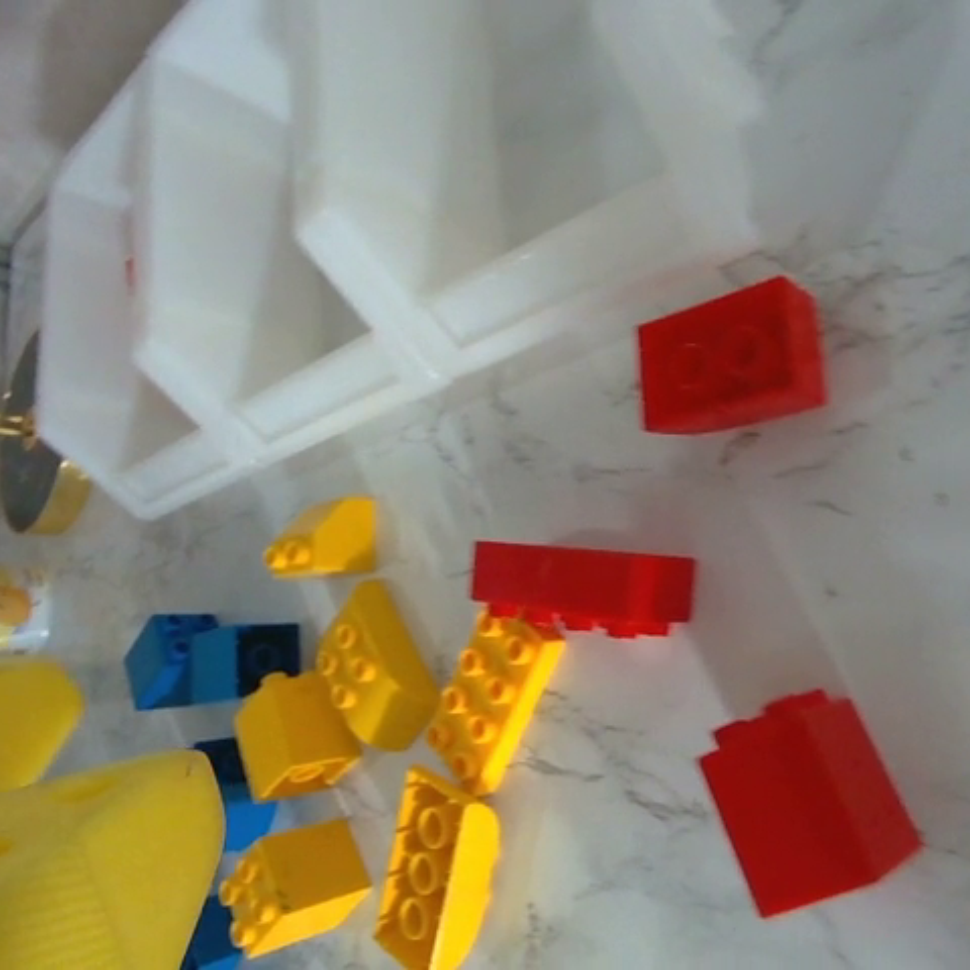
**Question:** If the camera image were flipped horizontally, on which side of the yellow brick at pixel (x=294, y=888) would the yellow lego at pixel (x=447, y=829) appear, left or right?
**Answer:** left

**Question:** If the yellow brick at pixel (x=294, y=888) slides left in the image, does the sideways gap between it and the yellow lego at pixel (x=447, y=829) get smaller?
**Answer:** no

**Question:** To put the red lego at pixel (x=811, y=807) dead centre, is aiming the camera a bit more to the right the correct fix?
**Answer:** yes

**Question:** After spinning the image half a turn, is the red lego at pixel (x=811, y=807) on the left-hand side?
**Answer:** yes

